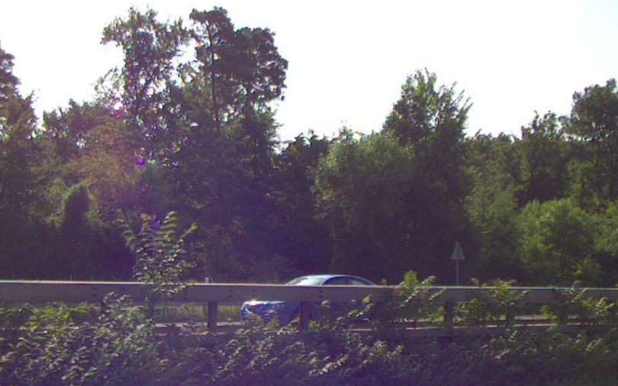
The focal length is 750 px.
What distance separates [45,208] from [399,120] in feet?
69.0

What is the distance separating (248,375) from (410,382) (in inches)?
86.5

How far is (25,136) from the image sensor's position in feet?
127

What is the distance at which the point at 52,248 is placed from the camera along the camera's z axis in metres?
33.5

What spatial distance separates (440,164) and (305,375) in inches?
1560

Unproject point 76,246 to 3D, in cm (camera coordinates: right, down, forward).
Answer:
(-1081, 232, 3357)

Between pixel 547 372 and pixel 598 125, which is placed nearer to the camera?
pixel 547 372

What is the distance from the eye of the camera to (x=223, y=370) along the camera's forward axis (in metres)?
7.11

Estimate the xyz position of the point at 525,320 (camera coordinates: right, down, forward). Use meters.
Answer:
(3.03, 1.77, 11.29)

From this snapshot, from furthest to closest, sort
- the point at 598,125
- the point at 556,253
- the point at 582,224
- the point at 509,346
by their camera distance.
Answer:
1. the point at 598,125
2. the point at 582,224
3. the point at 556,253
4. the point at 509,346

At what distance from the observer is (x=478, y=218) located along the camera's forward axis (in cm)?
5839

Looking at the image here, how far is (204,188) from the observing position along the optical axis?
5328 centimetres

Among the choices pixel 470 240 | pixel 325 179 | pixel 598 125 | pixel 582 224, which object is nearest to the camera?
pixel 325 179

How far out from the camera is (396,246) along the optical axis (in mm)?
45539

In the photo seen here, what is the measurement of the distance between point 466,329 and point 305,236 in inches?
1428

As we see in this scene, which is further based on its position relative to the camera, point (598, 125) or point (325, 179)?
point (598, 125)

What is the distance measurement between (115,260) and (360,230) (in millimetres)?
16443

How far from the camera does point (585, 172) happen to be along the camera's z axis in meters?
80.4

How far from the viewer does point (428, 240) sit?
52.9 m

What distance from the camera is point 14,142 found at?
3449cm

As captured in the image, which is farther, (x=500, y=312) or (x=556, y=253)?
(x=556, y=253)

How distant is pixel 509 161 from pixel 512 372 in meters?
72.5

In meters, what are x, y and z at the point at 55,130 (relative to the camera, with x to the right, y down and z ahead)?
(-18.72, -4.55, 53.84)
